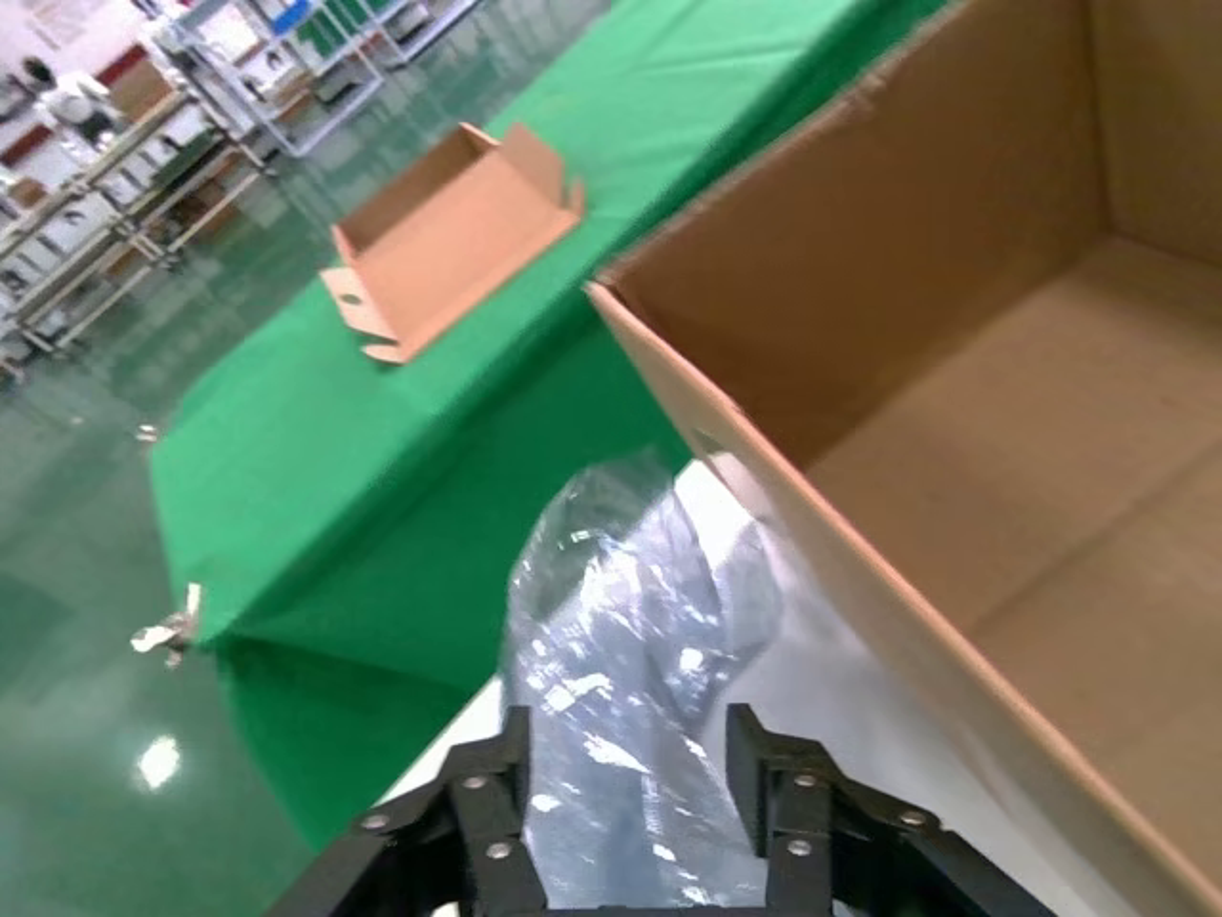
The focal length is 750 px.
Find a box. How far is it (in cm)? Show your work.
Position in the image: (478, 205)
Opposite edges: (342, 316), (552, 149)
Span in the image = sqrt((552 - 342)^2 + (316 - 149)^2) = 268 px
Actual span ≈ 29.8 cm
Distance = focal length * actual span / span in the image = 750 * 29.8 / 268 = 83.4 cm
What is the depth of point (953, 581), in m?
0.313
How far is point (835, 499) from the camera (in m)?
0.369
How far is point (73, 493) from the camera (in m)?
3.832
